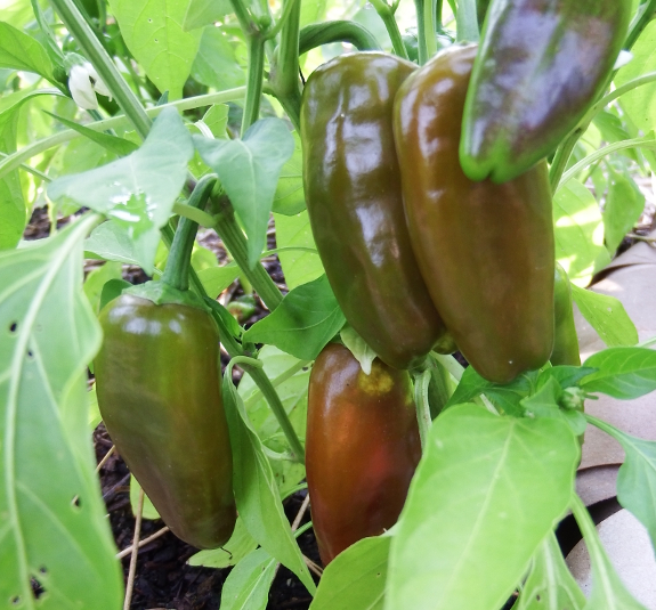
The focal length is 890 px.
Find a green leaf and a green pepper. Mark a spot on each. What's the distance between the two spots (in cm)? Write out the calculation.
Green leaf: at (259, 489), depth ≈ 32.6 cm
Green pepper: at (170, 400), depth ≈ 31.4 cm
Gap in the image plane ≈ 4.6 cm
Depth gap = 32.6 - 31.4 = 1.2 cm
Straight-line distance = √(gap in the image plane² + depth gap²) = √(4.6² + 1.2²) = 4.8 cm
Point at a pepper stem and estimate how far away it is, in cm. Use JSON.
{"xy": [186, 238], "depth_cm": 32.7}
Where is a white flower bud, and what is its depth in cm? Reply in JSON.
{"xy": [86, 86], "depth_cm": 35.0}
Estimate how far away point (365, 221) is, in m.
0.289
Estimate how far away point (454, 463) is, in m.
0.254
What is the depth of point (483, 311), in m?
0.281
